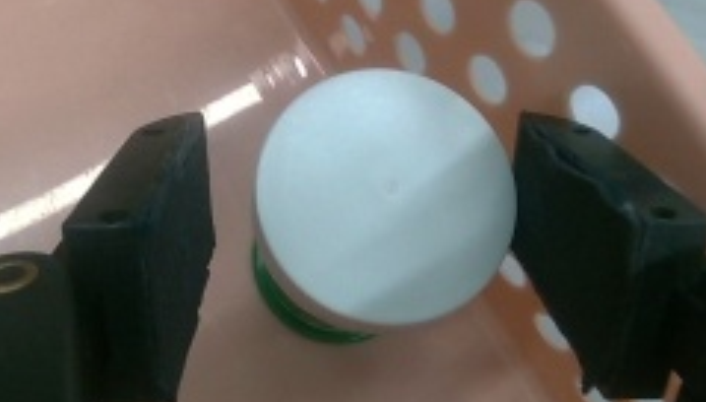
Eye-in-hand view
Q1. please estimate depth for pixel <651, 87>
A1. about 8.1 cm

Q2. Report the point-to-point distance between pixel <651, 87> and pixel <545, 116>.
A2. about 1.5 cm

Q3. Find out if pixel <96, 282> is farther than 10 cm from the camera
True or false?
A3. false

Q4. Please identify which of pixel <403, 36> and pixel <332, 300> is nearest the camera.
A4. pixel <332, 300>

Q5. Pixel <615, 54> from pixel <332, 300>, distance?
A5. about 4.9 cm

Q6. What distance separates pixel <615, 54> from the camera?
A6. about 8.3 cm

